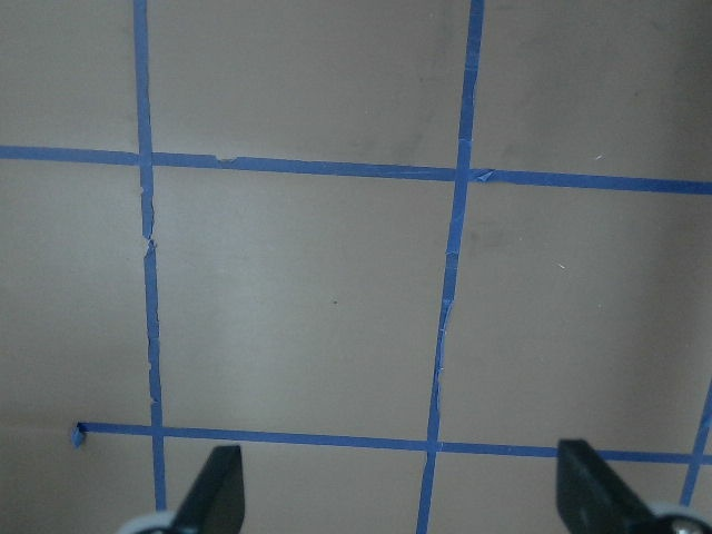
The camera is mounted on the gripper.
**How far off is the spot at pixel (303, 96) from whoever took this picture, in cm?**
I'd say 38.2 centimeters.

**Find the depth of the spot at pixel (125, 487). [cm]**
Its depth is about 47.0 centimeters.

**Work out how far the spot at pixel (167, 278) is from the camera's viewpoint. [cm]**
Somewhere near 41.8 centimeters.

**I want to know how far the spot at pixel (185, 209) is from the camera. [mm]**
That's 404 millimeters.

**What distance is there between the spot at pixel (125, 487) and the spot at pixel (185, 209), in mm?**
I'd say 266 millimeters.

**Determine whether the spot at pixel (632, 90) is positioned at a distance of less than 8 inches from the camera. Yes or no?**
No

